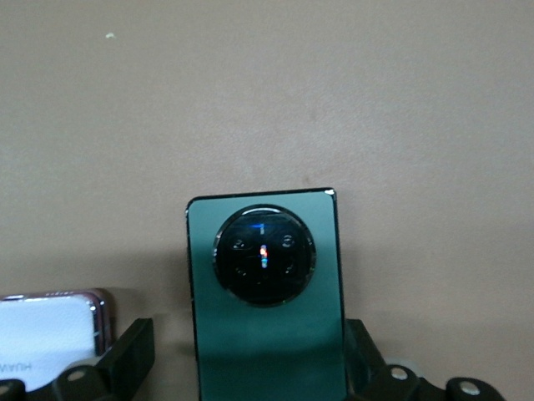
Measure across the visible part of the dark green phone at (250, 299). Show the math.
Real size ≈ 6.9 cm
Edge pixels: (192, 304), (341, 293)
Apparent size = sqrt((341 - 192)^2 + (304 - 293)^2) = 149 px
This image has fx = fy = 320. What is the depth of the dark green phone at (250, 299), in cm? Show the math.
Depth = focal length * real size / apparent size = 320 * 6.9 / 149 = 14.8 cm
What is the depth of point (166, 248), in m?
0.159
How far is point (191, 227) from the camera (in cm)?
14.8
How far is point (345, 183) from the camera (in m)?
0.161
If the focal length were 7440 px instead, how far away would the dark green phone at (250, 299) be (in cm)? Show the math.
Depth = focal length * real size / apparent size = 7440 * 6.9 / 149 = 344.5 cm
